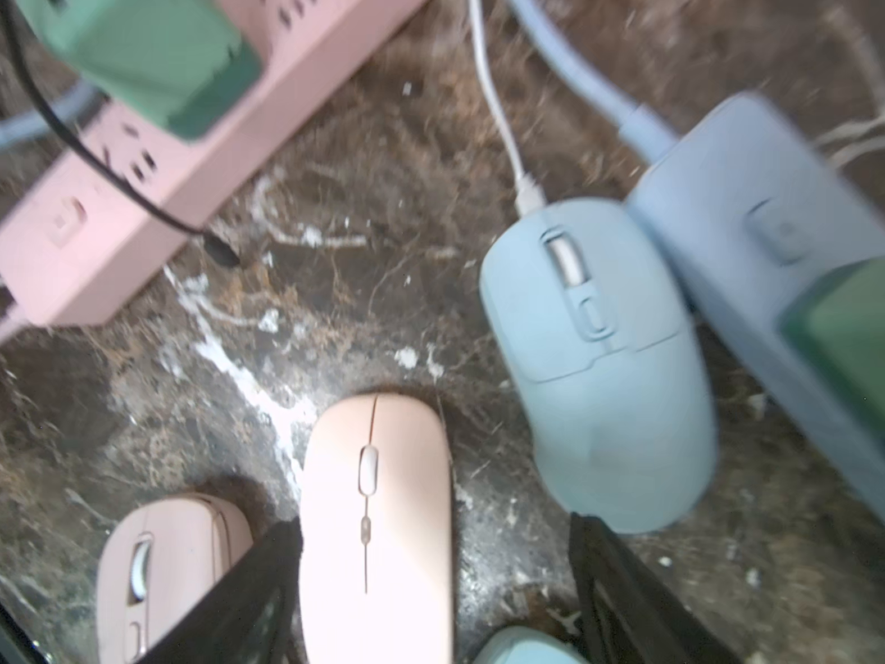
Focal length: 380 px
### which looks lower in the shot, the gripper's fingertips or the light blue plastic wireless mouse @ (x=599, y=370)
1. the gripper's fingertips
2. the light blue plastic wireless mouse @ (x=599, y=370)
1

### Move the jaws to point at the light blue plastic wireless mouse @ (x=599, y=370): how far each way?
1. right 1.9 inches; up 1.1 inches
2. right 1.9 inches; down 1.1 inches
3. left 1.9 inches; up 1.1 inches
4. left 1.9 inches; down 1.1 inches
1

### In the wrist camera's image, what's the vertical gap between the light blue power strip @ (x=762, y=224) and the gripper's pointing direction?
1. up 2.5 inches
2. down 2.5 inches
1

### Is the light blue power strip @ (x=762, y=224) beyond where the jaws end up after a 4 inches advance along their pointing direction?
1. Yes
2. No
2

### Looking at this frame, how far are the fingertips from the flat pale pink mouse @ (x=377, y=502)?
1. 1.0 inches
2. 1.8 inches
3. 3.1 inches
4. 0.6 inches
2

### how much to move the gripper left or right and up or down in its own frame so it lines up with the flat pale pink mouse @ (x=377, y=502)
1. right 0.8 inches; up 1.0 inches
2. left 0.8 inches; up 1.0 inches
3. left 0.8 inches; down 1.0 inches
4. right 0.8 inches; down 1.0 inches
3

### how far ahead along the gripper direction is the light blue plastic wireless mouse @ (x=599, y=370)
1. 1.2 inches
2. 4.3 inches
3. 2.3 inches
1

